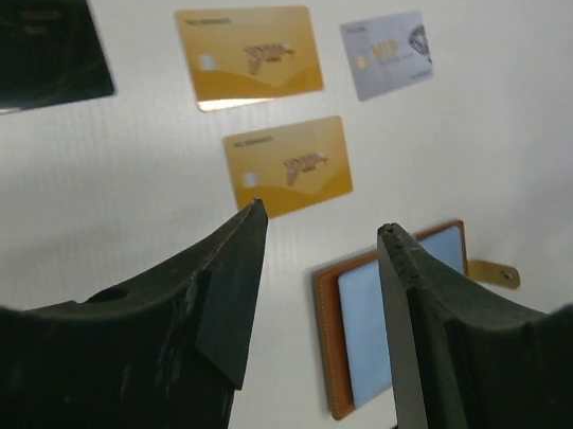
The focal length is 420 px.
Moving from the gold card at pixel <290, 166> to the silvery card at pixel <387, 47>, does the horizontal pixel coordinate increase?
yes

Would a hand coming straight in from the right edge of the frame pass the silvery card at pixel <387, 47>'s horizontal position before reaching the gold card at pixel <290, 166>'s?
yes

